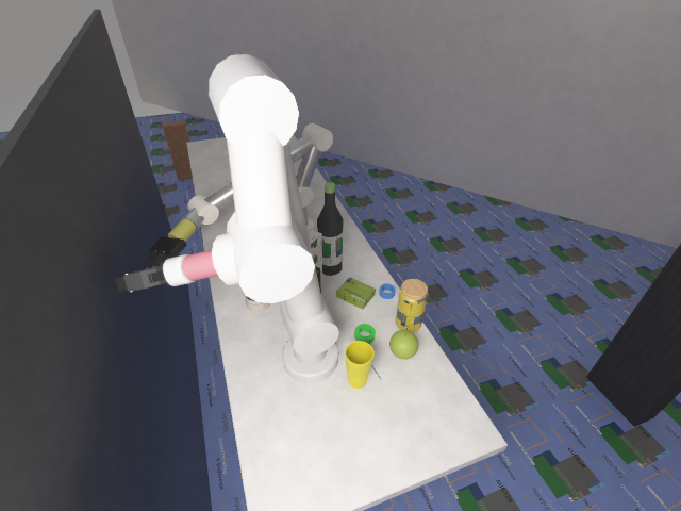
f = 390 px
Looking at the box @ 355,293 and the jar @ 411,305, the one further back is the box.
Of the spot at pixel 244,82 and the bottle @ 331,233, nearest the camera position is the spot at pixel 244,82.
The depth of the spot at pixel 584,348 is 2145 millimeters.
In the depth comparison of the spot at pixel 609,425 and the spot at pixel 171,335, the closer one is the spot at pixel 171,335.
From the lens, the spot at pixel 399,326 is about 1065 millimeters away.
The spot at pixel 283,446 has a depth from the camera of 830 millimeters.
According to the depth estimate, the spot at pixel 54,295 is 610 millimeters from the camera.
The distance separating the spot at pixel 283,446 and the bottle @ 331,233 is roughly 566 millimeters.
